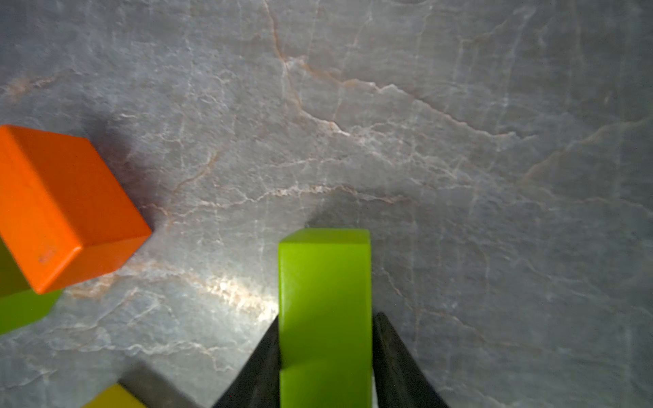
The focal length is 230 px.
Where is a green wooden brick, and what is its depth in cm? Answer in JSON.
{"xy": [318, 357], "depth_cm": 7.4}
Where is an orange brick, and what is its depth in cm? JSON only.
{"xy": [73, 227], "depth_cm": 8.7}
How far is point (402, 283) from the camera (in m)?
0.097
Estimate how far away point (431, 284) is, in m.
0.095
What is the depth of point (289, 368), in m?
0.075
